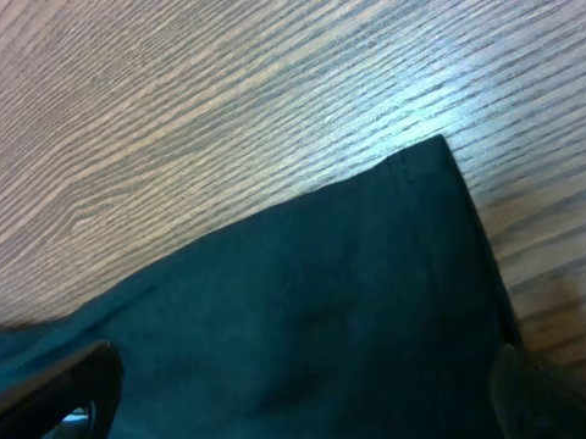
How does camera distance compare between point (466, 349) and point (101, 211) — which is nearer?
point (466, 349)

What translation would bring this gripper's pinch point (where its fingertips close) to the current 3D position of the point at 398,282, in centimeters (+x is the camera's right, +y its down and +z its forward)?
(3.8, -1.0, 5.8)

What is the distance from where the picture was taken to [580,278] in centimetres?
13.0

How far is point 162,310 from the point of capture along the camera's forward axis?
199 mm

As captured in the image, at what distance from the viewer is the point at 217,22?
0.577ft

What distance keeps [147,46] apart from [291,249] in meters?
0.121

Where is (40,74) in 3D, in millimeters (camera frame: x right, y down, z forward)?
(-139, -80, 221)

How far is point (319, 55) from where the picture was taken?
159mm

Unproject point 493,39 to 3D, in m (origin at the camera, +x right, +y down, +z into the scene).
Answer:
(0.070, -0.062, 0.134)

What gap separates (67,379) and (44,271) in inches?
7.38

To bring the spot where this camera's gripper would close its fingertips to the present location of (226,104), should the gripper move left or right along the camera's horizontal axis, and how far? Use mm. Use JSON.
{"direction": "left", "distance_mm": 32}

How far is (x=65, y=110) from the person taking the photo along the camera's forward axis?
0.709ft

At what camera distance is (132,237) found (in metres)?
0.205

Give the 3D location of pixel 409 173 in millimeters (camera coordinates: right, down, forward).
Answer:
(44, -17, 148)

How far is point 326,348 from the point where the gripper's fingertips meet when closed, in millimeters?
75

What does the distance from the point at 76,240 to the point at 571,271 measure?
232 mm

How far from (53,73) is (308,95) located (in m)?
0.150

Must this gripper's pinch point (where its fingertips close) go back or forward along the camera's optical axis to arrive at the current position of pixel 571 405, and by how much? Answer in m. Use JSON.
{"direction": "back", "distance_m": 0.029}

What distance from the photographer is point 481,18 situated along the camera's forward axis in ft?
0.442

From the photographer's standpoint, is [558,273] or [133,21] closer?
[558,273]

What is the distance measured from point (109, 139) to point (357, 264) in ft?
0.466

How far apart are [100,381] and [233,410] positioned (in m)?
0.113

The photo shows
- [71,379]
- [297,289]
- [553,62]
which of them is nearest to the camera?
[71,379]

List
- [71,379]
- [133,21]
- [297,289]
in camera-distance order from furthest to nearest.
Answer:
[133,21] > [297,289] > [71,379]

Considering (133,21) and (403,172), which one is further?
(133,21)

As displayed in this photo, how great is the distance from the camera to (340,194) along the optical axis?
15.9 cm

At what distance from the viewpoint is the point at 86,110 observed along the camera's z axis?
210mm
